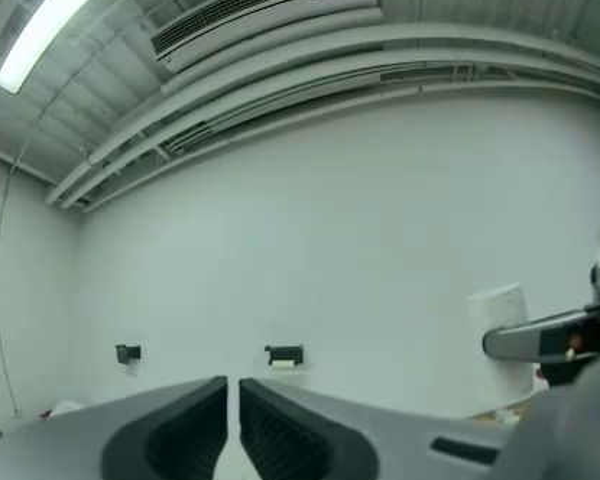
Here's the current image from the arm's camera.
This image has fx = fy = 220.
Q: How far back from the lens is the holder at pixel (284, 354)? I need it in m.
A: 0.96 m.
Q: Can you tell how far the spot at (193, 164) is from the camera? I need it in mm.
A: 1573 mm.
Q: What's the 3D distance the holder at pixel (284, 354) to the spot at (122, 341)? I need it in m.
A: 1.27 m.
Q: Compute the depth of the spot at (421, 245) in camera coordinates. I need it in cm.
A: 110 cm.
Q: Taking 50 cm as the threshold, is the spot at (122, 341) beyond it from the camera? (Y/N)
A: Y.
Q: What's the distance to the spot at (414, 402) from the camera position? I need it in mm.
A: 854 mm.
